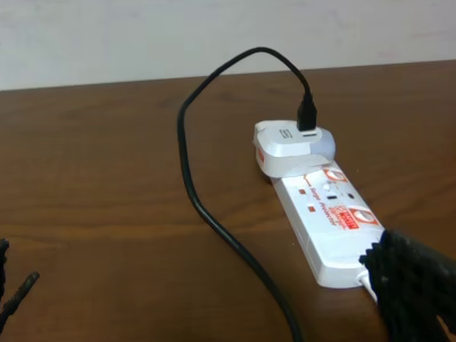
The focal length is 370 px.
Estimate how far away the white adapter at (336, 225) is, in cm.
31.5
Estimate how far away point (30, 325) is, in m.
0.260
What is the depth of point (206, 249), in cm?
30.9
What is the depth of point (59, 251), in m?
0.315
